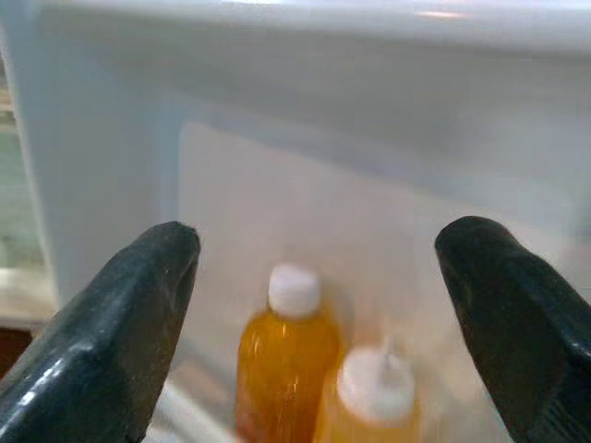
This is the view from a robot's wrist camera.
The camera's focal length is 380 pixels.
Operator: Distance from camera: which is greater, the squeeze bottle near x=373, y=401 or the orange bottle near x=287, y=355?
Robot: orange bottle
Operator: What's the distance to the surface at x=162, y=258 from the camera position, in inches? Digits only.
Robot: 3.0
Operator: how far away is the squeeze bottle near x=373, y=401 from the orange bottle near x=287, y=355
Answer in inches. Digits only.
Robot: 2.0
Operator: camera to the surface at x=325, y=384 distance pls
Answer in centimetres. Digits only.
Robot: 19.2
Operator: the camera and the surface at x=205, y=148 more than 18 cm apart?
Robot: yes
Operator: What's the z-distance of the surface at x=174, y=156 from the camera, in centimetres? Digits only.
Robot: 26.2
